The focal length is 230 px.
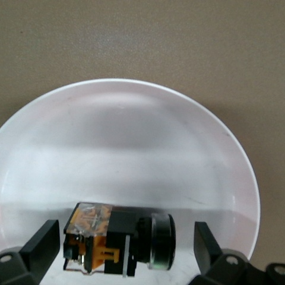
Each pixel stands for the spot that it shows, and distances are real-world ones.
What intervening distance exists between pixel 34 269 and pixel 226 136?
12.8 centimetres

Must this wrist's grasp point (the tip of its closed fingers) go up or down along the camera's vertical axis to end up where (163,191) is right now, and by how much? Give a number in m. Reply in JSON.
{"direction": "up", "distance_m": 0.026}

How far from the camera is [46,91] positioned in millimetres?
148

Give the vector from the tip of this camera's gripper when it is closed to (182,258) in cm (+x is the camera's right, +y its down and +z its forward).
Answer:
(4.1, 2.8, 1.0)

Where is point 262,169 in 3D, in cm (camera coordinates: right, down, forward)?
(8.6, 2.0, 16.3)

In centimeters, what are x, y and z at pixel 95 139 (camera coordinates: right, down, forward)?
(-3.1, -0.2, 15.2)

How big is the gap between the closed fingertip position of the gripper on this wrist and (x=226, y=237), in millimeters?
70

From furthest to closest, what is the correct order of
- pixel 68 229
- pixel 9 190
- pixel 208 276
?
pixel 9 190 → pixel 68 229 → pixel 208 276

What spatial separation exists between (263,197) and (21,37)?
0.197m

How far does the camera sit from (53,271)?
0.173 meters

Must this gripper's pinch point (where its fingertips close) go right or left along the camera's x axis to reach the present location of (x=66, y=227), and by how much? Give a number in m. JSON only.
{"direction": "left", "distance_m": 0.034}

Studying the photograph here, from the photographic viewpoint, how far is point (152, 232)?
141 mm

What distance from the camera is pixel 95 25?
141 mm

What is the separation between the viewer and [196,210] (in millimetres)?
165

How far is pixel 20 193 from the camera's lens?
0.157m

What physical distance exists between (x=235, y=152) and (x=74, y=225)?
0.107m

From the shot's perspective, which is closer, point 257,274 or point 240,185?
point 257,274

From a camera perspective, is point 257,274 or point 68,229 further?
point 68,229

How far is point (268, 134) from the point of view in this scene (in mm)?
157

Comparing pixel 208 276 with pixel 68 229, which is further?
pixel 68 229

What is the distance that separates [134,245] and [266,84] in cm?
13.3

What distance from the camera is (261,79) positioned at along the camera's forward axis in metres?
0.150

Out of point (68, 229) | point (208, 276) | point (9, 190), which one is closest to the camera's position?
point (208, 276)

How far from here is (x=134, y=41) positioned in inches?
5.63

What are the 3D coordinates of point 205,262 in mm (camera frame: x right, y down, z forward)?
(33, 64, 120)

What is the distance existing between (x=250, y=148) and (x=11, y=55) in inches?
6.63
